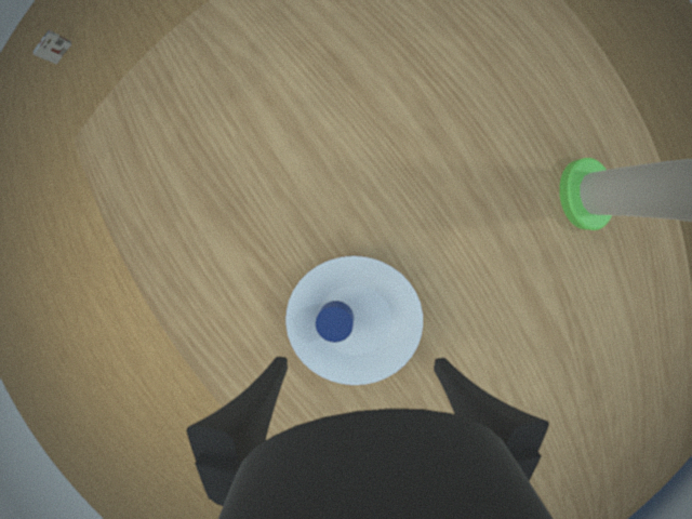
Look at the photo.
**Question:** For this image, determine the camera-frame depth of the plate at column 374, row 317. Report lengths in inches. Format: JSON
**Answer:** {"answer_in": 12.7}

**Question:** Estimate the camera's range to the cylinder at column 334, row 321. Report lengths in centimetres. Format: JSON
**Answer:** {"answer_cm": 30.1}

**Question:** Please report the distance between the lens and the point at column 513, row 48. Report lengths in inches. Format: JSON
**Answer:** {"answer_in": 10.7}

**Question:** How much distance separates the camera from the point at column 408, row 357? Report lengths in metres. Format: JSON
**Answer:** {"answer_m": 0.313}

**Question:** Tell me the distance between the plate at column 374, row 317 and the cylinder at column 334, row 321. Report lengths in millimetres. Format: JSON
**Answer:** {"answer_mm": 48}

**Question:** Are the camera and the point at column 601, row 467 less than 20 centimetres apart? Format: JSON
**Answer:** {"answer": false}

